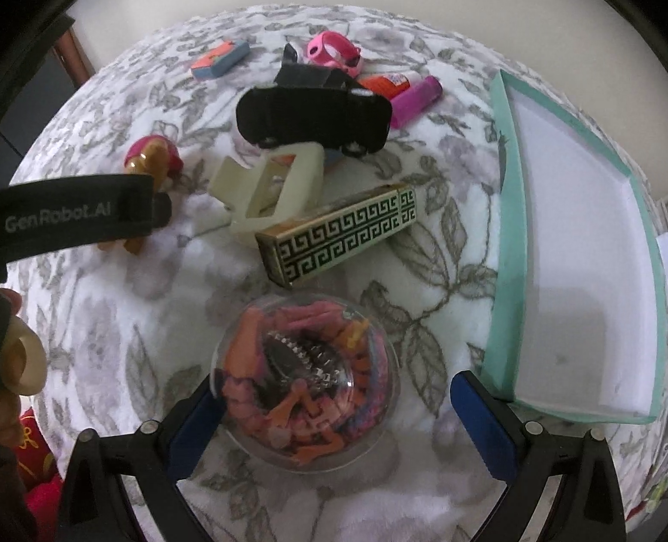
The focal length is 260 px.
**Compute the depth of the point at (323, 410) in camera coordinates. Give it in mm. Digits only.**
80

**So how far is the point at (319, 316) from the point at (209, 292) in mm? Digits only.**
65

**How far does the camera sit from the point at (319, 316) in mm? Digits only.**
92

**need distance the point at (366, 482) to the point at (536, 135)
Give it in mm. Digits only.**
301

